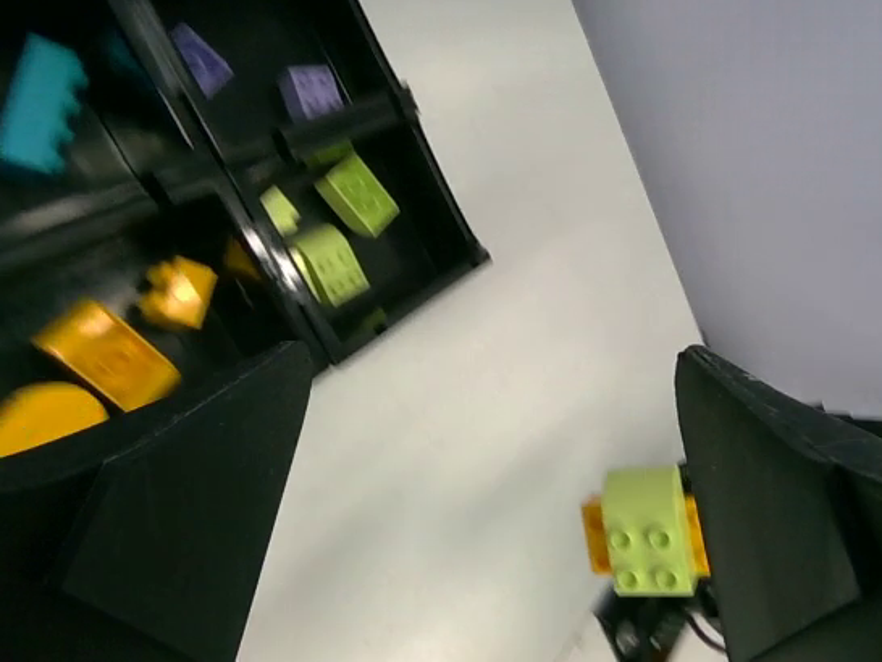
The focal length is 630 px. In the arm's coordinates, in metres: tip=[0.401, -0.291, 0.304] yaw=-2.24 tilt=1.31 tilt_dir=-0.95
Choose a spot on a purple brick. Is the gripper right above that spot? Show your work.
Purple brick: at (310, 92)
Spot straight below the gripper: (132, 421)
Error right in the picture ≈ 0.060 m
Error up in the picture ≈ 0.216 m
Picture right, in the arm's axes = (cos(yaw), sin(yaw)) = (cos(-2.24), sin(-2.24)) = (-0.620, -0.784)
Picture up, in the arm's axes = (-sin(yaw), cos(yaw)) = (0.784, -0.620)
Move = error right × picture right + error up × picture up = 0.060 × (-0.620, -0.784) + 0.216 × (0.784, -0.620) = (0.132, -0.181) m
New position = tip + move = (0.401, -0.291) + (0.132, -0.181) = (0.533, -0.472) m
Distance to move = √(0.132² + (-0.181)²) = 0.224 m
Lined up (within 0.02 m)? 0.224 ≥ 0.02, so no
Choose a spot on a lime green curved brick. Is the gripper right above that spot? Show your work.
Lime green curved brick: at (643, 501)
Spot straight below the gripper: (132, 421)
Error right in the picture ≈ 0.131 m
Error up in the picture ≈ -0.035 m
Picture right, in the arm's axes = (cos(yaw), sin(yaw)) = (cos(-2.24), sin(-2.24)) = (-0.620, -0.784)
Picture up, in the arm's axes = (-sin(yaw), cos(yaw)) = (0.784, -0.620)
Move = error right × picture right + error up × picture up = 0.131 × (-0.620, -0.784) + (-0.035) × (0.784, -0.620) = (-0.109, -0.081) m
New position = tip + move = (0.401, -0.291) + (-0.109, -0.081) = (0.292, -0.372) m
Distance to move = √((-0.109)² + (-0.081)²) = 0.136 m
Lined up (within 0.02 m)? 0.136 ≥ 0.02, so no
